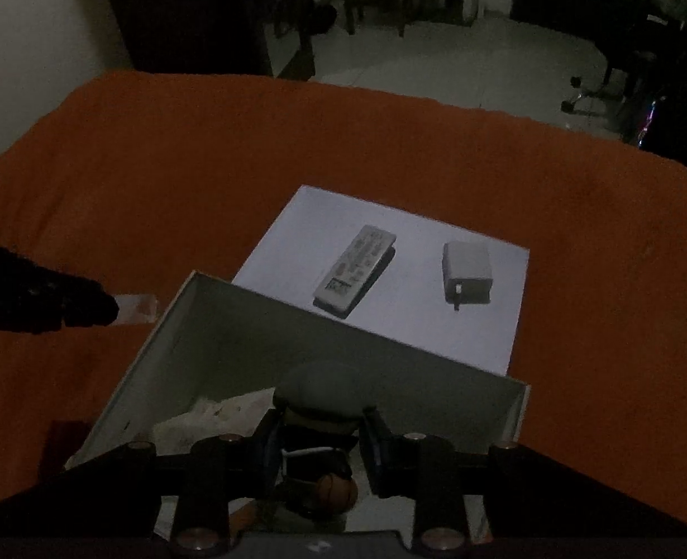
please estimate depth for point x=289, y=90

35.4 inches.

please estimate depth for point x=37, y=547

1.6 inches.

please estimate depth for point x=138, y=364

15.0 inches.

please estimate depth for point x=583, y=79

71.2 inches.

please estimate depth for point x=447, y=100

67.0 inches.

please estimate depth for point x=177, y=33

52.6 inches.

